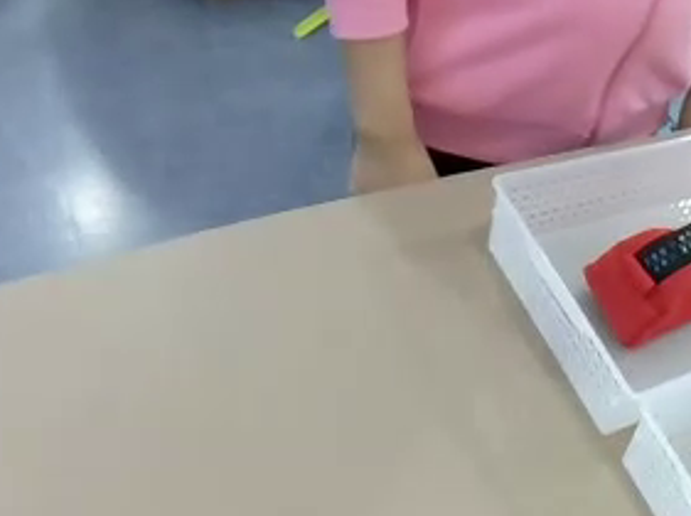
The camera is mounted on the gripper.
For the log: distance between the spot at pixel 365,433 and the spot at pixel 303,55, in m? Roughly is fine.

About 1.82 m apart.

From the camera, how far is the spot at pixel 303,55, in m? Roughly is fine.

It's about 2.31 m away.

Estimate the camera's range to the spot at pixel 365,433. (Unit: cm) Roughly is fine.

About 61 cm.

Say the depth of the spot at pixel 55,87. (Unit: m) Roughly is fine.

That's 2.17 m.

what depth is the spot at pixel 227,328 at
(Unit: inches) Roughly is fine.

I'd estimate 26 in.

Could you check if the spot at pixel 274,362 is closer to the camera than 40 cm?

No

